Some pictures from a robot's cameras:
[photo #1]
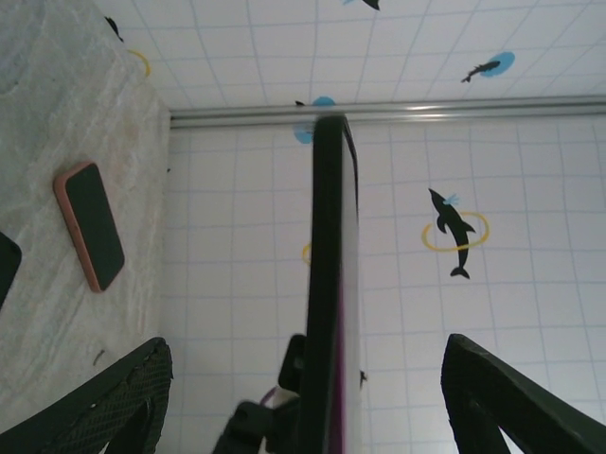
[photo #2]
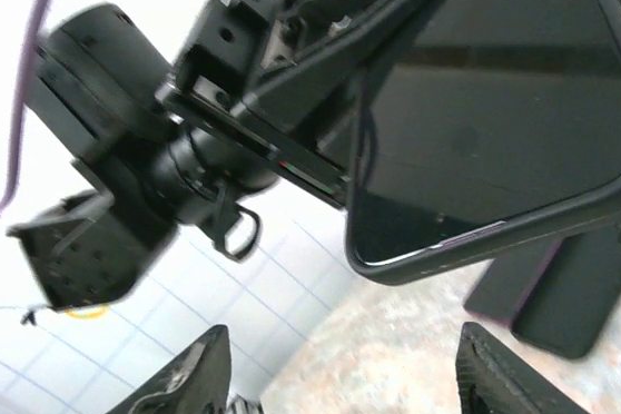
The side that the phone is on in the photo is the right.
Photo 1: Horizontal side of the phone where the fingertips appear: right
